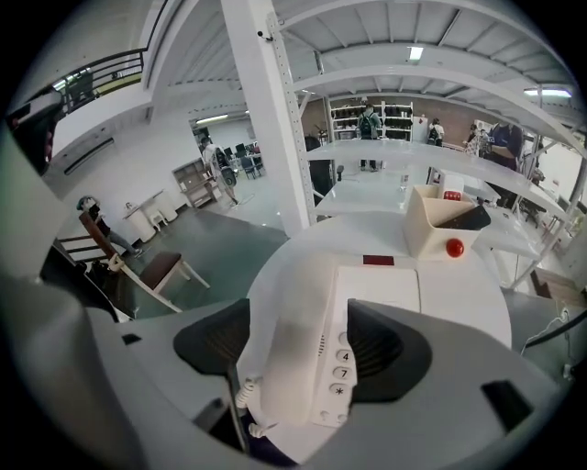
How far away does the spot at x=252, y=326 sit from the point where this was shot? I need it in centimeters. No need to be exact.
Approx. 19 cm

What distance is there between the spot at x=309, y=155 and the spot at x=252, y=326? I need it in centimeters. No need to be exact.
Approx. 93 cm

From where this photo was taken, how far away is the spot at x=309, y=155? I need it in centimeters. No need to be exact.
Approx. 83 cm

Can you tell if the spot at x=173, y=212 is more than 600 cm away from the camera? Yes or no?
No

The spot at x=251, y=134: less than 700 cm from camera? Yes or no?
Yes

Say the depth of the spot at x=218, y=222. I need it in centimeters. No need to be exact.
Approx. 213 cm

